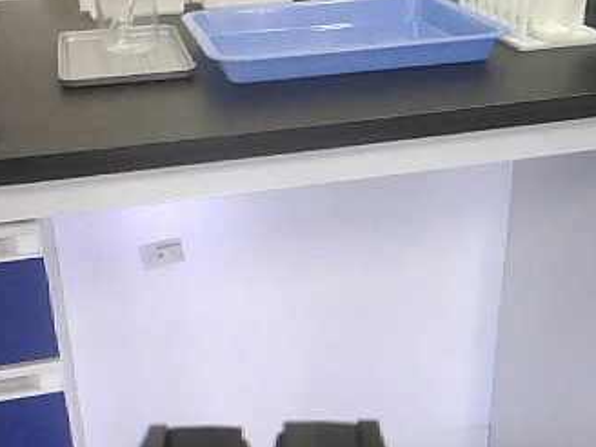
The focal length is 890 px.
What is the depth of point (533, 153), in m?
0.874
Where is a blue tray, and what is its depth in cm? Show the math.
Position in the image: (384, 46)
Endpoints: (201, 48), (496, 22)
Span in the image = sqrt((496 - 201)**2 + (48 - 22)**2) = 296 px
Physical span ~ 32.8 cm
Depth = focal length * physical span / span in the image = 890 * 32.8 / 296 = 98.6 cm
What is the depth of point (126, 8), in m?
1.012
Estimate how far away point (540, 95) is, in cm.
85.2
